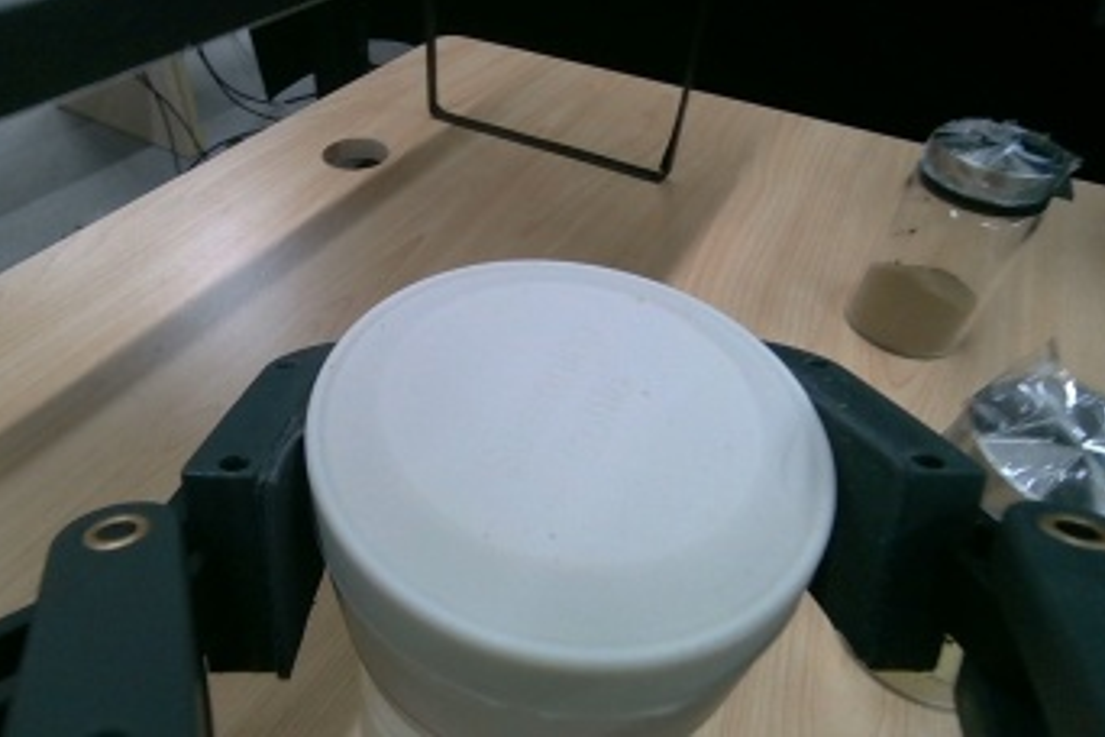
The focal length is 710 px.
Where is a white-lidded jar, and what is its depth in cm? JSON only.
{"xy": [570, 470], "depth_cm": 7.0}
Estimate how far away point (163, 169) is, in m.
1.775
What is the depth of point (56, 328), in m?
0.413
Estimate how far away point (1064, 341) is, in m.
0.415
